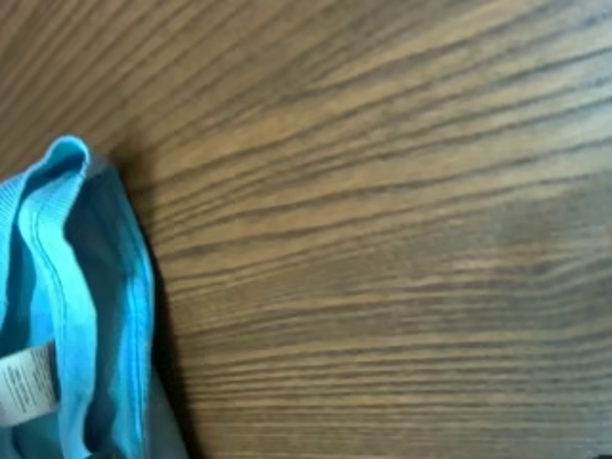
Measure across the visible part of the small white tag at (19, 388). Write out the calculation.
Real size ≈ 2.7 cm
Edge pixels: (8, 356), (30, 417)
Size in the image = sqrt((30 - 8)^2 + (417 - 356)^2) = 65 px
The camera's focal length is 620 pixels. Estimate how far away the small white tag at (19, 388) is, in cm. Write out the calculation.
Depth = focal length * real size / size in the image = 620 * 2.7 / 65 = 25.8 cm
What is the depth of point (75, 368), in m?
0.247
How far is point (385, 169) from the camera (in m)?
0.197
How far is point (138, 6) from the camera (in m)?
0.240
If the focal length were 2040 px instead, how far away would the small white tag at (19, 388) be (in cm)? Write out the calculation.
Depth = focal length * real size / size in the image = 2040 * 2.7 / 65 = 84.7 cm
